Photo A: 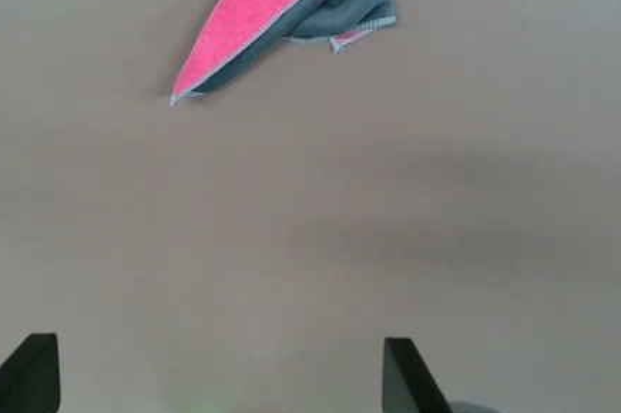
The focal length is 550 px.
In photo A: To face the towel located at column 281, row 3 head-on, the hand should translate 3.2 cm right and 15.3 cm up.
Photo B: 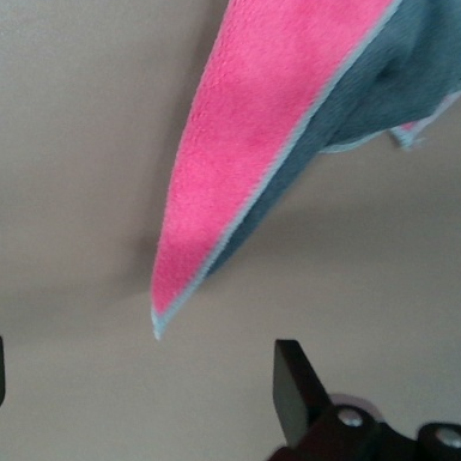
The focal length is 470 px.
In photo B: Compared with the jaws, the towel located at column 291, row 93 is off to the right.
